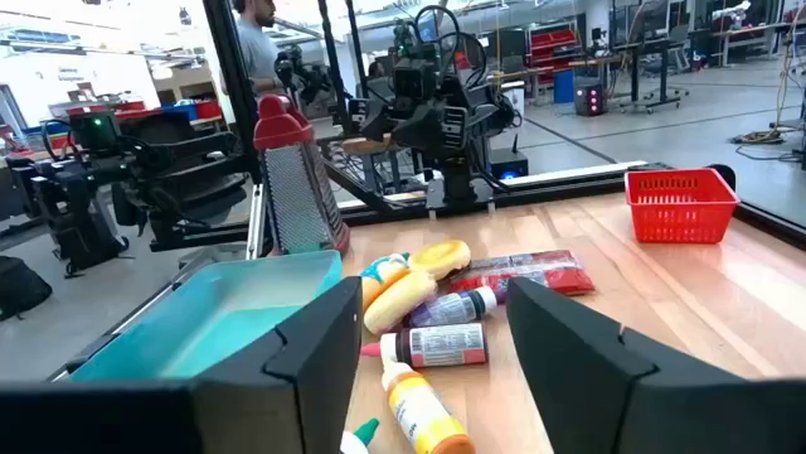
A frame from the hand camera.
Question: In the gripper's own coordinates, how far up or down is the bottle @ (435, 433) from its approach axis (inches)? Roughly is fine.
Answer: You'd move 6 in down.

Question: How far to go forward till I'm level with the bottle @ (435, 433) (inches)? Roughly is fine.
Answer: The bottle @ (435, 433) is 4 in ahead.

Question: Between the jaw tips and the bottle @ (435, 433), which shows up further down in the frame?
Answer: The bottle @ (435, 433) is further down in the frame.

